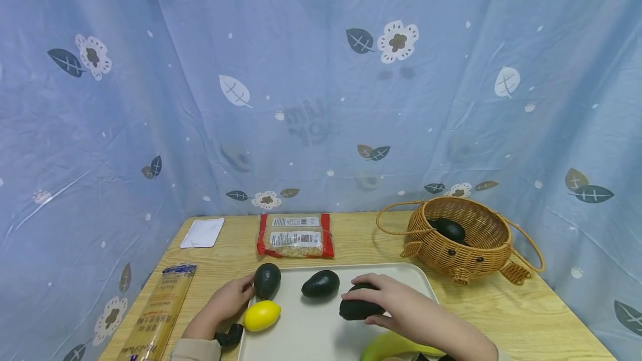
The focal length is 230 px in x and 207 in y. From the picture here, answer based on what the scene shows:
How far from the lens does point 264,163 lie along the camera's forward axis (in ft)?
2.15

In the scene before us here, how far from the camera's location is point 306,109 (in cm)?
56.0

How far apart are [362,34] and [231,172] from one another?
49.0 cm

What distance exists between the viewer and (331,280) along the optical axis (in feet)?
1.75

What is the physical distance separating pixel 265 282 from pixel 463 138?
0.64 meters

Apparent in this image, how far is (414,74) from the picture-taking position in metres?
0.51

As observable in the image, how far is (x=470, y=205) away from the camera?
2.143ft

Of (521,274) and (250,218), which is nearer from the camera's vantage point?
(521,274)

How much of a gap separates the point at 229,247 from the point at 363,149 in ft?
1.59

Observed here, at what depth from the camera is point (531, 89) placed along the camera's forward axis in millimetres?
555

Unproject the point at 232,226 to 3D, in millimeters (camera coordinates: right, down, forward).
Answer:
(-280, 161, 746)

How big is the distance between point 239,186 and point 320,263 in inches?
13.51

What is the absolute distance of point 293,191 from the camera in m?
0.73

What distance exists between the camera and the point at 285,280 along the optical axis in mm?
572

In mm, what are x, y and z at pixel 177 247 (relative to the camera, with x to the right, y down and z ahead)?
(-410, 213, 671)

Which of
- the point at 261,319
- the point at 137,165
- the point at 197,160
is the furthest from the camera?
the point at 197,160

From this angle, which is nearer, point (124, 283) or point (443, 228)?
point (124, 283)

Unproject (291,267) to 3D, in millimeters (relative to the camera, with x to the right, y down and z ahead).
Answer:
(-74, 251, 612)

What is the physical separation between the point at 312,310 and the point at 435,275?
1.057 ft

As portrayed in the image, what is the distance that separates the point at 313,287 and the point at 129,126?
0.57 meters

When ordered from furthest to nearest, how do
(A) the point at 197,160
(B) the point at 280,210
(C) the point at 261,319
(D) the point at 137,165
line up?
(B) the point at 280,210
(A) the point at 197,160
(D) the point at 137,165
(C) the point at 261,319

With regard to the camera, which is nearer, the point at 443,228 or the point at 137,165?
the point at 137,165

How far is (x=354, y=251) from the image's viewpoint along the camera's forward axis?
668 millimetres
